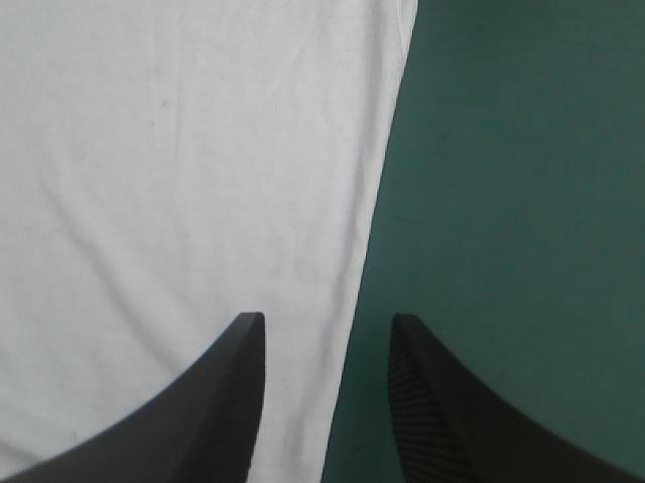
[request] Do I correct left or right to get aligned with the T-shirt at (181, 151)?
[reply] My answer: left.
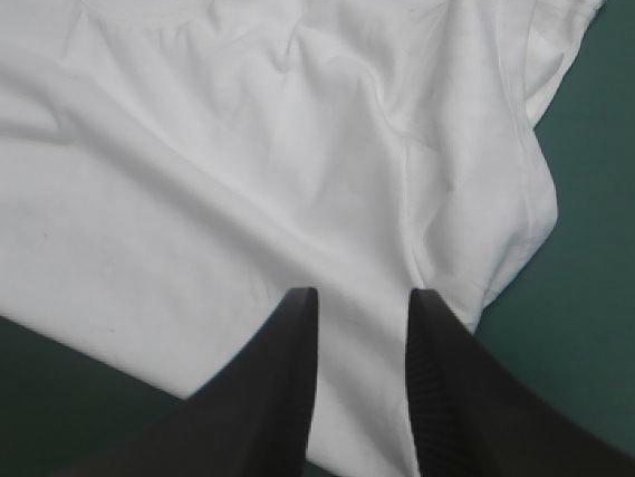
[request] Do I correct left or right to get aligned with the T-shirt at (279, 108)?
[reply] My answer: left.
